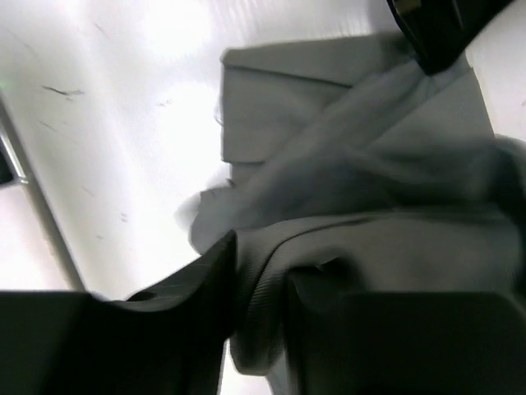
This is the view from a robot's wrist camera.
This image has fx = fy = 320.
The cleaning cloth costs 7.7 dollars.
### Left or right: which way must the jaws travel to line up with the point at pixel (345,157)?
right

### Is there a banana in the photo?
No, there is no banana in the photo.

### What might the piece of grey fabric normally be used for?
Fabric like this is often used for wiping or for making clothes, though its exact purpose isn't clear here.

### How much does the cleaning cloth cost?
The cleaning cloth costs 7.7 dollars.

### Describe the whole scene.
A piece of dark grey fabric lies creased and bunched up on a white surface that has small dark marks on it. Dark gripper fingers reach in from the bottom edge, and another black object is at the top right. Part of the view is blurry.

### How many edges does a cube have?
Twelve edges

